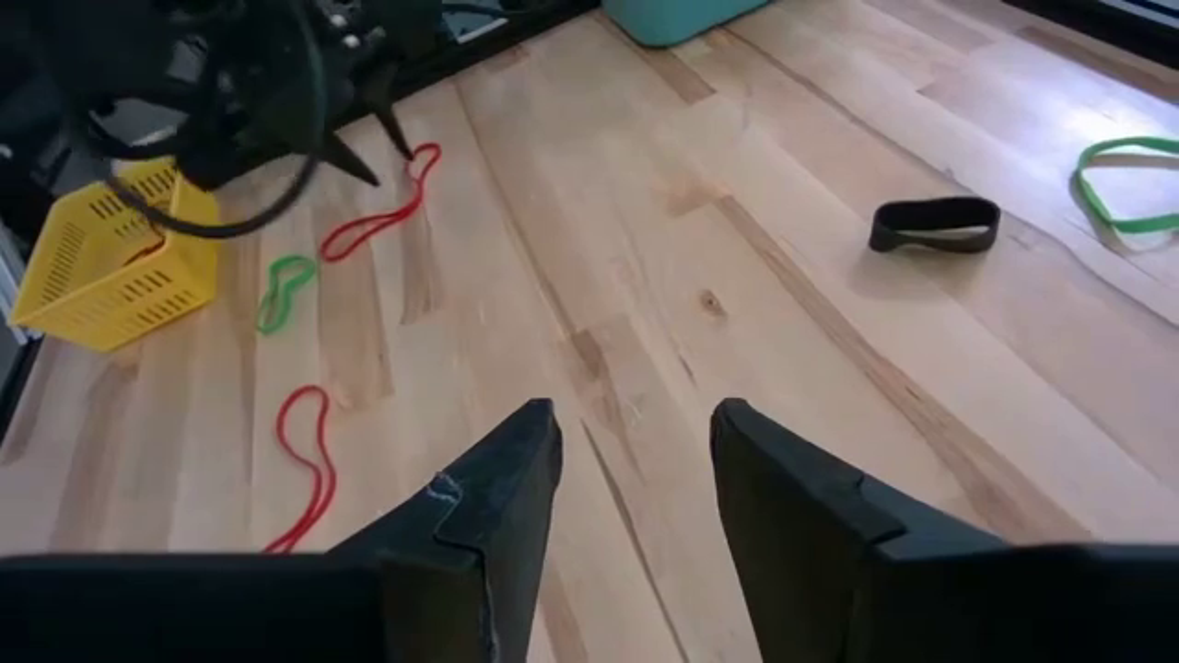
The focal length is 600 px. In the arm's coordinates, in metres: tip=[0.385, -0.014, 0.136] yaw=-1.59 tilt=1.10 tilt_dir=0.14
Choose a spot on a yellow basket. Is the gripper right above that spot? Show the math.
Yellow basket: at (96, 301)
Where the gripper would land: (736, 632)
Offset right in the image ≈ -0.371 m
Offset up in the image ≈ 0.207 m
Image right, in the arm's axes = (cos(yaw), sin(yaw)) = (cos(-1.59), sin(-1.59)) = (-0.019, -1.000)
Image up, in the arm's axes = (-sin(yaw), cos(yaw)) = (1.000, -0.019)
Move = offset right * image right + offset up * image up = -0.371 * (-0.019, -1.000) + 0.207 * (1.000, -0.019) = (0.214, 0.367) m
Goal = tip + move = (0.385, -0.014) + (0.214, 0.367) = (0.599, 0.353) m
Distance to move = sqrt(0.214^2 + 0.367^2) = 0.425 m
Lined up (within 0.02 m)? 0.425 >= 0.02, so no
